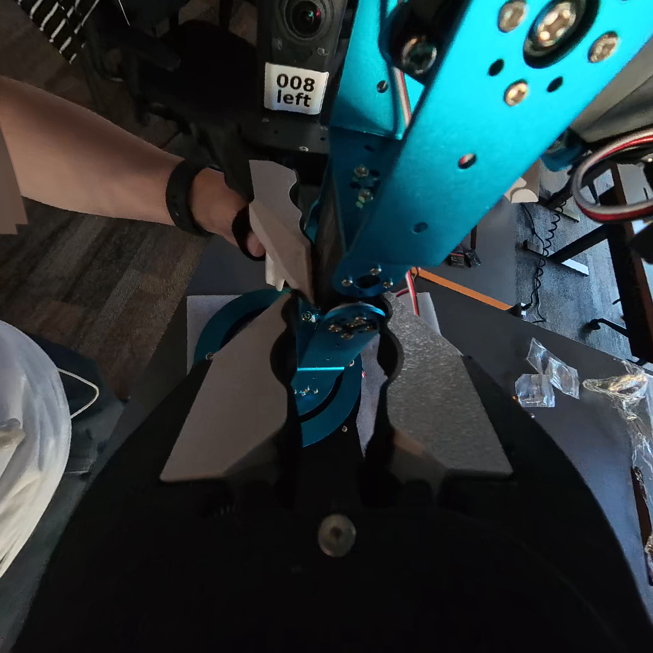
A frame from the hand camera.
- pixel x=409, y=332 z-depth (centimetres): 10.2
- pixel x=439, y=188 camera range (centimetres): 6.6
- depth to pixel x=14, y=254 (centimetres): 126.3
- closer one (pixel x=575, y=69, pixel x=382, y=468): pixel x=575, y=69
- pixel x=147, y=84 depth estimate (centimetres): 112.3
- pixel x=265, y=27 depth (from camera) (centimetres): 16.9
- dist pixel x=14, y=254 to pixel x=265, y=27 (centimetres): 159.9
